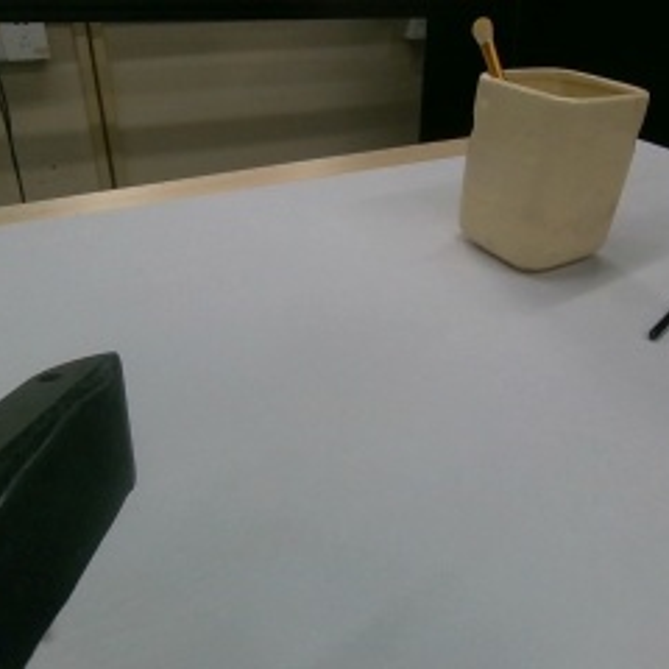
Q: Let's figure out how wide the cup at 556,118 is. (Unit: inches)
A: That'd be about 3.9in.
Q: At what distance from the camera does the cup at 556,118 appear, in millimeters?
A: 336mm, roughly.
